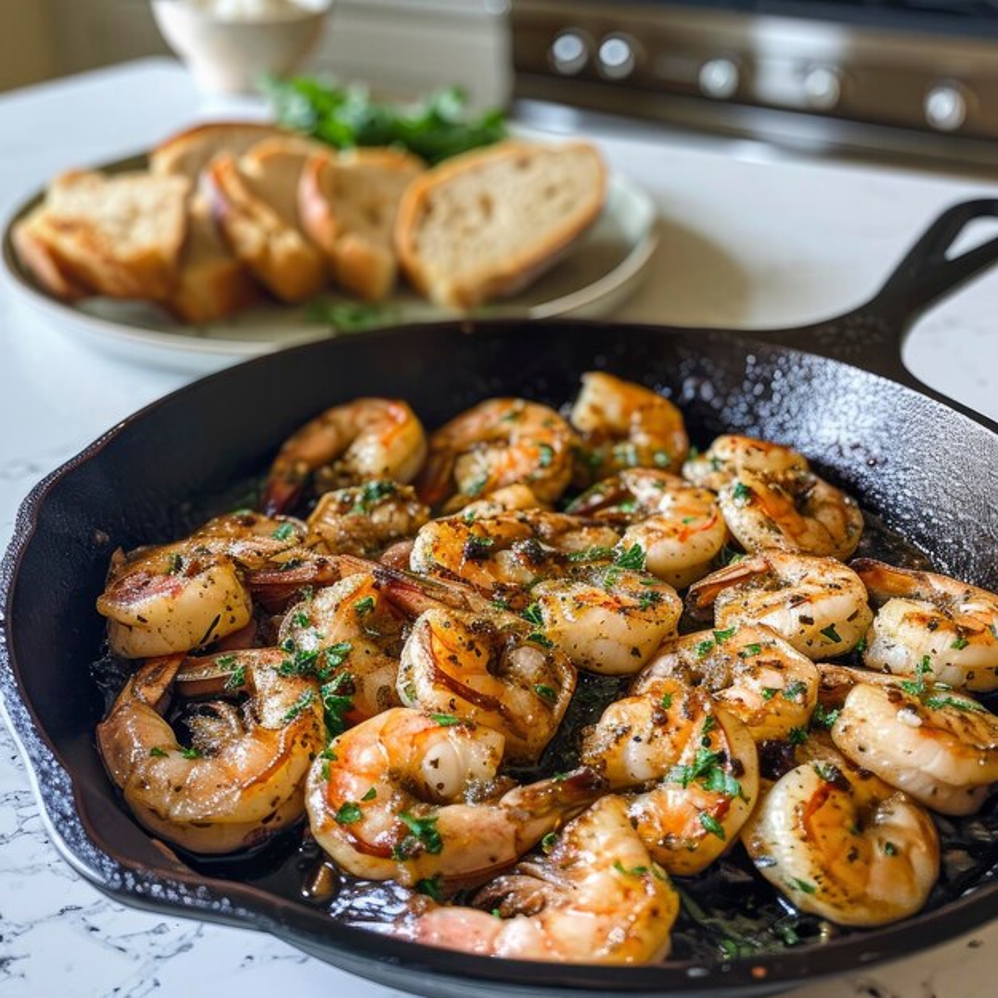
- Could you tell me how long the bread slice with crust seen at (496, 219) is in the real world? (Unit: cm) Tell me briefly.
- Best guess, 9.8 centimeters.
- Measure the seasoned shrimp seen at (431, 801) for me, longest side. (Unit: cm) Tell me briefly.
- About 7.0 centimeters.
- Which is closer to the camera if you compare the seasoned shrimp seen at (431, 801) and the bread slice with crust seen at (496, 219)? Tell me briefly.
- Going with the seasoned shrimp.
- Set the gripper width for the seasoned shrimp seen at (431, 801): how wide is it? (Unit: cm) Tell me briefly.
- Maybe 4.0 centimeters.
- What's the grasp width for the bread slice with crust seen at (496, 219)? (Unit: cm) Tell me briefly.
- About 6.3 centimeters, judging by the image.
